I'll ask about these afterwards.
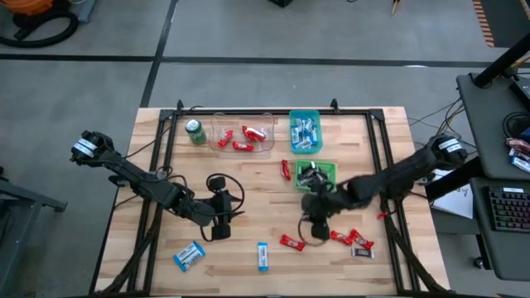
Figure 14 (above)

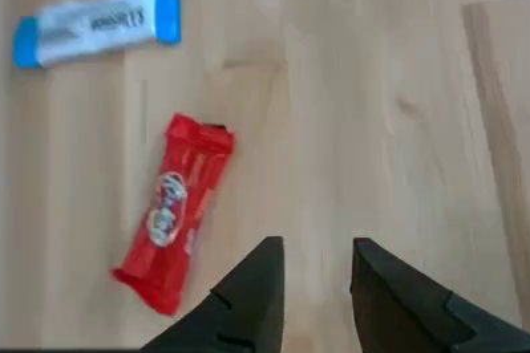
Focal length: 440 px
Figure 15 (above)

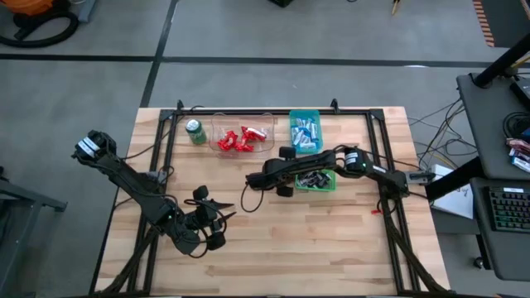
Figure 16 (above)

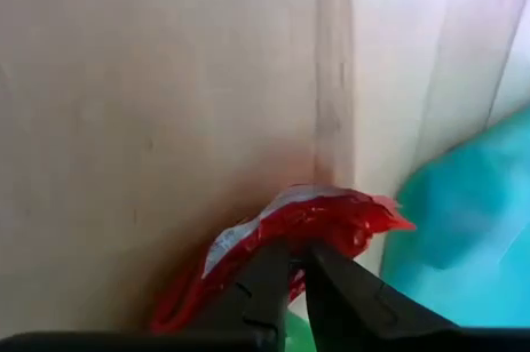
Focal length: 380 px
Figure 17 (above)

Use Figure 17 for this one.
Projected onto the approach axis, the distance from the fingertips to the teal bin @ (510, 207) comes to 1.2 inches.
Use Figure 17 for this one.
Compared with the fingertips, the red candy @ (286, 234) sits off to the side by 0.2 inches left.
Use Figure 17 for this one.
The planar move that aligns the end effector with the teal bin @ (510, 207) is 3.1 inches right and 0.1 inches up.
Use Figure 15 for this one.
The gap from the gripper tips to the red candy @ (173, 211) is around 4.4 inches.
